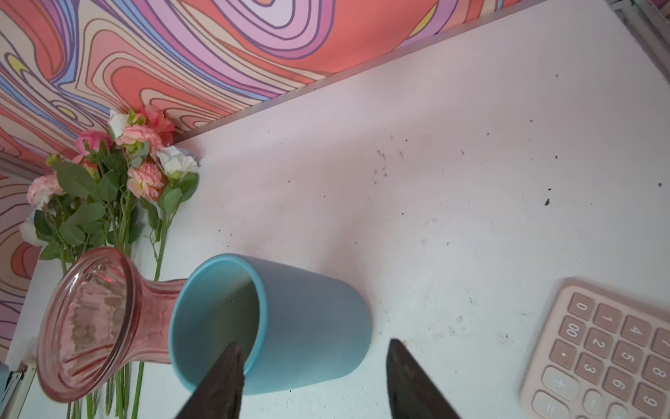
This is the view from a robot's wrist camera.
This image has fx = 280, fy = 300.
### distance from the surface at (126, 115) to the surface at (122, 221)? No need to be exact.
8 inches

### Checking: how far is the surface at (126, 115) from my camera right now? No need to be exact.
20 inches

### Check: the surface at (347, 36) nearer than 7 inches to camera?
no

